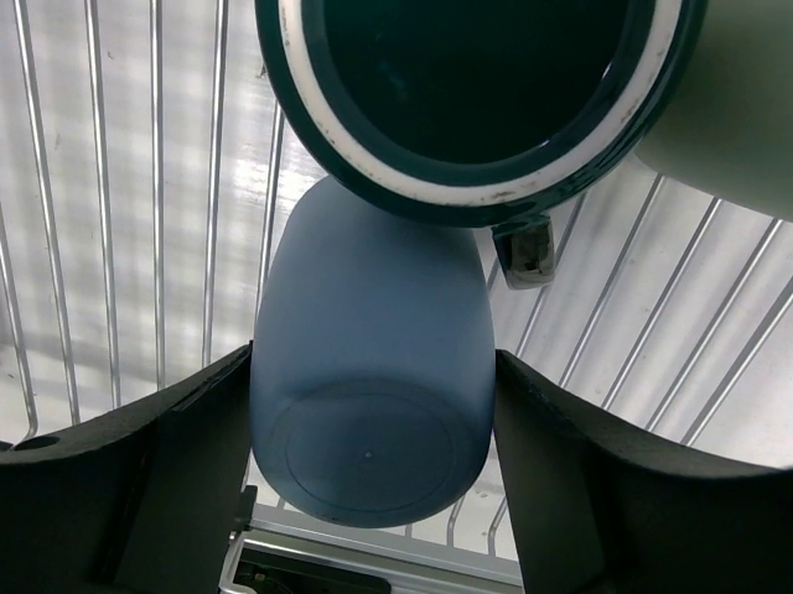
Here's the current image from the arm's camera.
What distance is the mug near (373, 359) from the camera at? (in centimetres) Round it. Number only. 10
